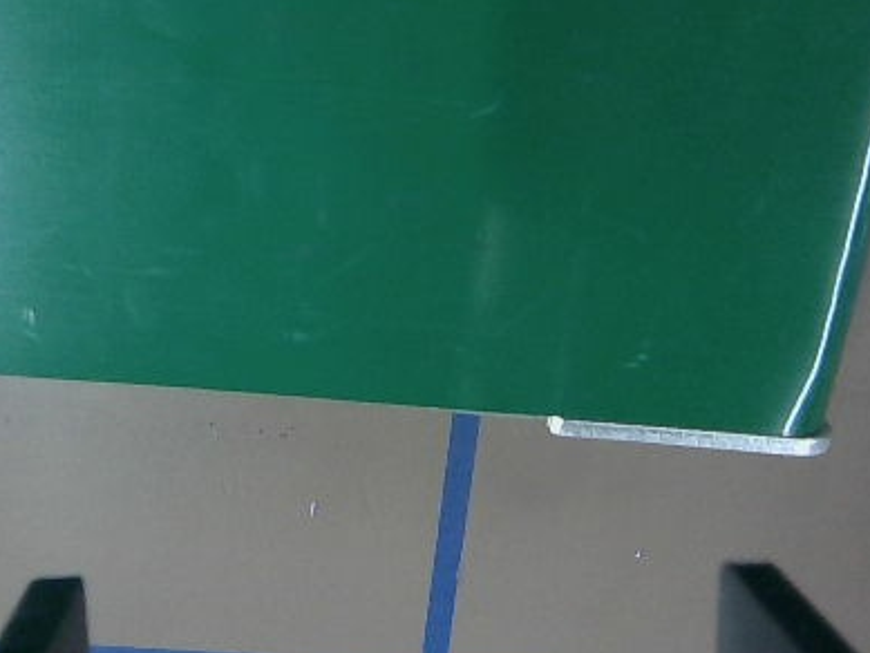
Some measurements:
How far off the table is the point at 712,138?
6.9 centimeters

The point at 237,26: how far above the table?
6.9 centimeters

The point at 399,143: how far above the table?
7.0 centimeters

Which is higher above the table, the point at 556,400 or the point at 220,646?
the point at 556,400

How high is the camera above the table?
32.9 centimeters

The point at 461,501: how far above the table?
0.0 centimeters

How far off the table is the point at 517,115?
6.9 centimeters

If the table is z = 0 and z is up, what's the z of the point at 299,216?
7.1 centimeters

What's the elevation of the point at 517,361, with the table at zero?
7.3 centimeters

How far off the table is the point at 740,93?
6.9 centimeters

